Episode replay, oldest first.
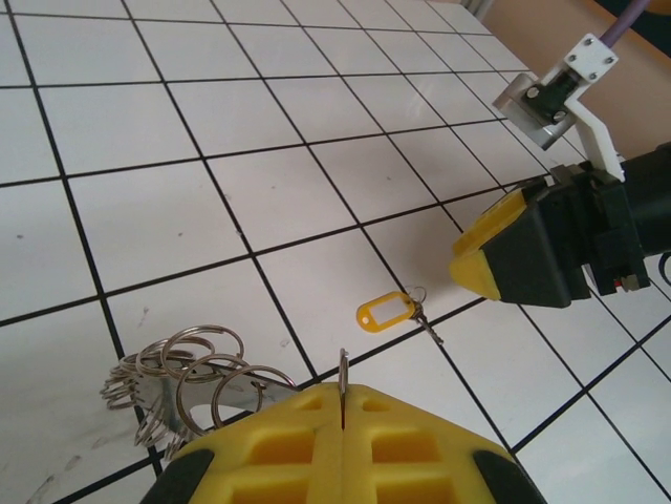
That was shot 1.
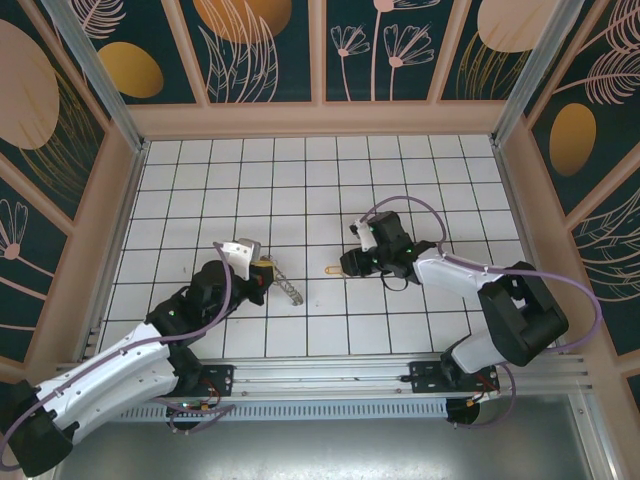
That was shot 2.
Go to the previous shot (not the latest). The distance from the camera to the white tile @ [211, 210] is 0.312 meters.
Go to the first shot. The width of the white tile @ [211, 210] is 0.094 meters.
